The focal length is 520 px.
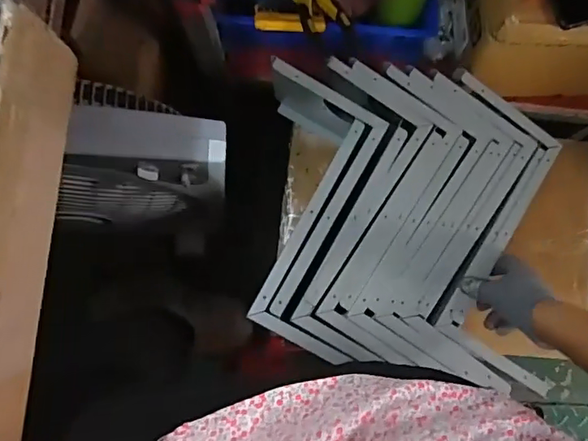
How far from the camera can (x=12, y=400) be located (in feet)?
1.140

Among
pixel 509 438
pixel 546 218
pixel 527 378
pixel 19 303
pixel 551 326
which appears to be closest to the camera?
pixel 509 438

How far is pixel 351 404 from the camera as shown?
36.0 cm

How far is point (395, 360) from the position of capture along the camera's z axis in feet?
1.896

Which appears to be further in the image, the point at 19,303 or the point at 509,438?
the point at 19,303

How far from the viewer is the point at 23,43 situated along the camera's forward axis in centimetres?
32.8

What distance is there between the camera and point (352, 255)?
59.4cm

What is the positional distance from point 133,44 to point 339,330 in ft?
1.572

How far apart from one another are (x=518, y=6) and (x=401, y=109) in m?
0.170

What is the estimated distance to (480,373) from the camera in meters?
0.574

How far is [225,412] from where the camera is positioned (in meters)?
0.381

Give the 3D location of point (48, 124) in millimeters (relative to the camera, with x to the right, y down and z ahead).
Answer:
(-154, -62, 362)

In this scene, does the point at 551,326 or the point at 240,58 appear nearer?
the point at 551,326

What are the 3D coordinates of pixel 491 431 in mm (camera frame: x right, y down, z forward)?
(127, 135, 315)

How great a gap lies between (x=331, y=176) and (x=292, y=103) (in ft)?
0.684

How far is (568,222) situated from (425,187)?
0.971ft

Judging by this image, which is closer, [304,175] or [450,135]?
[450,135]

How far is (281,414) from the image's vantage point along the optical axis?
38.3 cm

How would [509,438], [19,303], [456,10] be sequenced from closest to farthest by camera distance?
[509,438], [19,303], [456,10]

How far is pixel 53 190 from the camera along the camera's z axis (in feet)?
1.234

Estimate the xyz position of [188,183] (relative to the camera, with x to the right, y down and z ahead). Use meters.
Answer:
(-0.116, -0.042, 0.623)

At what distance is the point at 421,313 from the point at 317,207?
17.3 centimetres

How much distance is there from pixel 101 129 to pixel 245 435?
292mm
